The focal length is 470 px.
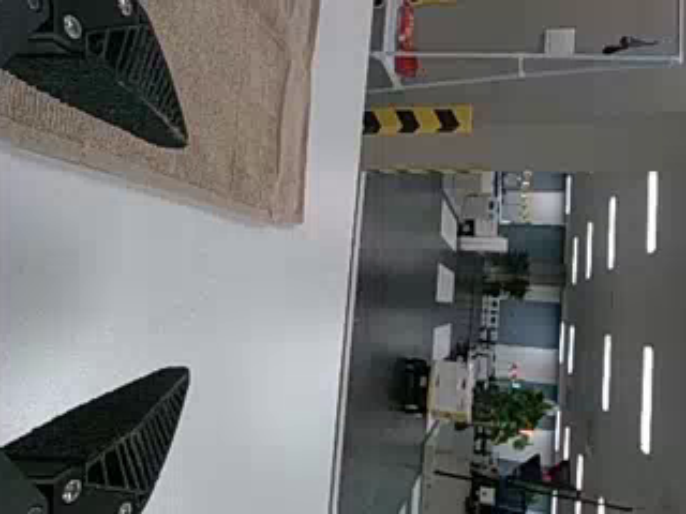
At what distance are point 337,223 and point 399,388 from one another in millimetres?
4324

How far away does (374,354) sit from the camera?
3695 millimetres

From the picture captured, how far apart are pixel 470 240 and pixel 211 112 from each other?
29.025 feet

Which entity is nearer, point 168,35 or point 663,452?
point 168,35

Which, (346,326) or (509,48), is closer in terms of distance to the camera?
(509,48)

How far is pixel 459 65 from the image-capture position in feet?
7.015

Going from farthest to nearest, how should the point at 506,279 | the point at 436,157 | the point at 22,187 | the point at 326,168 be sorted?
the point at 506,279
the point at 436,157
the point at 326,168
the point at 22,187

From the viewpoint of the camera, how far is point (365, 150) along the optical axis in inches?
103.11

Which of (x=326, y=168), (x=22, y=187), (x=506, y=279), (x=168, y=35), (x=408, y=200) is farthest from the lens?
(x=506, y=279)

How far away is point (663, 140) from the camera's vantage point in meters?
2.058

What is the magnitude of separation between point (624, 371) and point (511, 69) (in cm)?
612.9

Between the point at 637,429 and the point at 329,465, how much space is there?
669.7 cm

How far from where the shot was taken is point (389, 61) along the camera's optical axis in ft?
6.319

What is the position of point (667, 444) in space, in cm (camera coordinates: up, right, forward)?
(-196.3, 339.3, 464.4)

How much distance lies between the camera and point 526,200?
10.904m

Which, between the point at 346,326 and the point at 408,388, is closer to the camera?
the point at 346,326

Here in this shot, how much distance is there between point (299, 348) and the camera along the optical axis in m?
0.483

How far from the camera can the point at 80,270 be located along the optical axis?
24.1 cm

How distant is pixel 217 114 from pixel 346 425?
3083 millimetres

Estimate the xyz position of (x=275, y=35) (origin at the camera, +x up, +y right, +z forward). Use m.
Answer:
(0.186, -0.056, 0.390)

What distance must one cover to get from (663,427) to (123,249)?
6.089m

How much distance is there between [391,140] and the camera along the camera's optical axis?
7.843 feet

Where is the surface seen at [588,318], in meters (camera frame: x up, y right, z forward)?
(-1.240, 4.978, 9.139)
